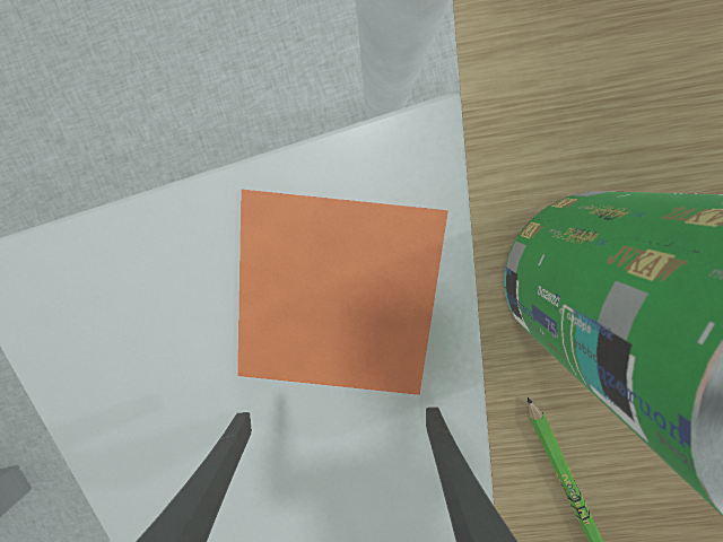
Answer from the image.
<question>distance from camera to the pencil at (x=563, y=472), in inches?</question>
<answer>7.4</answer>
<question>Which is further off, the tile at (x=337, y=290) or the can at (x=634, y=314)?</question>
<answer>tile</answer>
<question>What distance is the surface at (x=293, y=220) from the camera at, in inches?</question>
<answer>6.5</answer>
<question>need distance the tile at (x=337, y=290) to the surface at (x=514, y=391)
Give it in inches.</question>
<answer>4.1</answer>
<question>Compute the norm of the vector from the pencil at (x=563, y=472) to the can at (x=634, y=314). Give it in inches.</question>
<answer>5.7</answer>
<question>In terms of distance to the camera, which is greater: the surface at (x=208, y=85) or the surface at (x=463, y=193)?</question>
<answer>surface at (x=208, y=85)</answer>
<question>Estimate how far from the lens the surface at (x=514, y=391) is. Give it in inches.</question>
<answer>7.3</answer>
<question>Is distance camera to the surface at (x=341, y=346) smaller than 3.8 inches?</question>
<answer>No.</answer>
